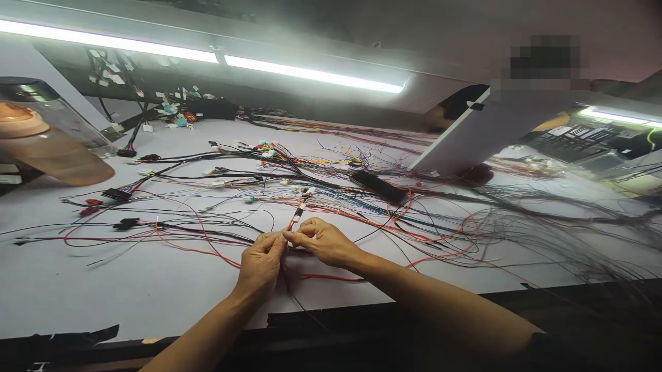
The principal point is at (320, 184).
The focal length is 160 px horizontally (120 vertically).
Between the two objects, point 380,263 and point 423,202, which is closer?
point 380,263

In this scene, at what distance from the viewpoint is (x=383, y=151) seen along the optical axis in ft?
2.272

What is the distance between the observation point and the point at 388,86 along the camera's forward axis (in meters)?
0.266

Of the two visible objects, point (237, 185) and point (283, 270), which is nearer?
point (283, 270)

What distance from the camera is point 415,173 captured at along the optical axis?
585 millimetres

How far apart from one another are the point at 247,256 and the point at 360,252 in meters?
0.166

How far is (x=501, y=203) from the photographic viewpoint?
550 millimetres

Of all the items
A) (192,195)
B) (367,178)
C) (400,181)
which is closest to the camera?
(192,195)

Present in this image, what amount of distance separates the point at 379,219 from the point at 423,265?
0.142 metres

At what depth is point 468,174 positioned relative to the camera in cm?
61.8

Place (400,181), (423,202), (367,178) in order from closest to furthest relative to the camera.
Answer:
(423,202) → (400,181) → (367,178)

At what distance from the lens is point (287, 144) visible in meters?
0.610

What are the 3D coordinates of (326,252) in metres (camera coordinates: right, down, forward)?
(0.009, 0.125, 0.227)

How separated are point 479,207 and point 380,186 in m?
0.306

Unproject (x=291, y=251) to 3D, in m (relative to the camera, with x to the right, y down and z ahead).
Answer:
(-0.056, 0.175, 0.322)

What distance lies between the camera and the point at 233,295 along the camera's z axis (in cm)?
21.1

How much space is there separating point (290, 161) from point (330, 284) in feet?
1.335

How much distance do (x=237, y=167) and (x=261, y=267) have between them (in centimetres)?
35.7

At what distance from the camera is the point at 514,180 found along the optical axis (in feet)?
2.204

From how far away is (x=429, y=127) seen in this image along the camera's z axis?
119.4cm

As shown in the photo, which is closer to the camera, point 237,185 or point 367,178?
point 237,185

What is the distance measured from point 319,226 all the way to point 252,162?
0.345 meters

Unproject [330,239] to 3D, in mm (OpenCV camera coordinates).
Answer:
(16, 106, 237)
